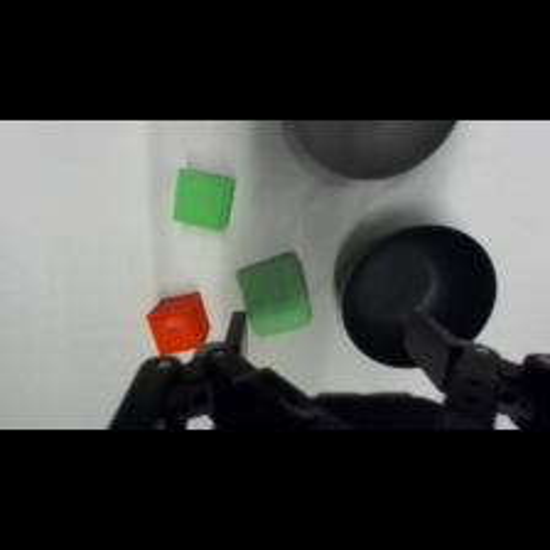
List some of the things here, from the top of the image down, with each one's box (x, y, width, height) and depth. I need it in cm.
black bowl: [295, 120, 162, 59], 34.5 cm
green cube: [174, 169, 62, 62], 31.4 cm
black bowl: [341, 226, 155, 142], 38.2 cm
green cube: [238, 253, 74, 83], 36.0 cm
red cube: [147, 292, 64, 64], 35.6 cm

